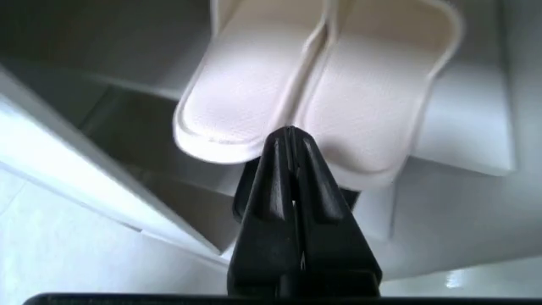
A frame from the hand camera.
distance camera to pixel [206, 276] ... 72.8 cm.
pixel [164, 260] z distance from camera ... 75.2 cm.
distance pixel [206, 276] to pixel [148, 260] ... 17.0 cm.
sensor-to-pixel [173, 286] distance ... 72.3 cm.
depth reading for pixel [148, 260] ... 75.8 cm.
camera-to-pixel [79, 246] distance ... 79.5 cm.
distance from camera to pixel [78, 238] ... 80.6 cm.
